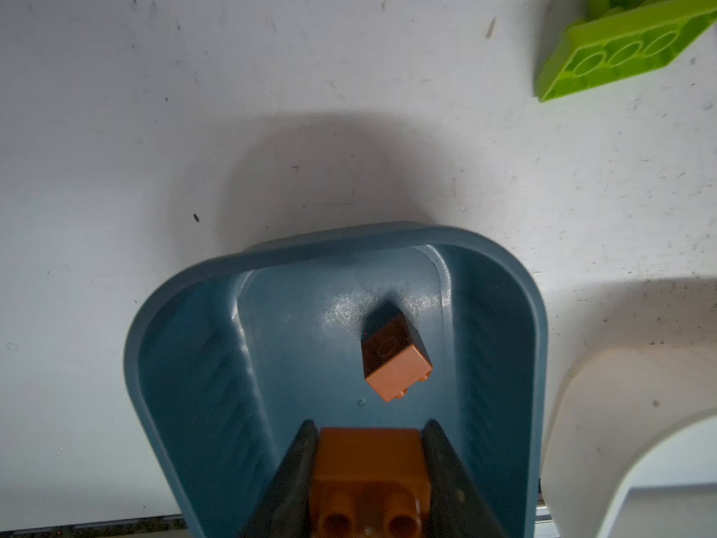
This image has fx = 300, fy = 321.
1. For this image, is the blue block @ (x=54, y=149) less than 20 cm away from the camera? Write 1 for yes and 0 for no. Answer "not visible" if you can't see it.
not visible
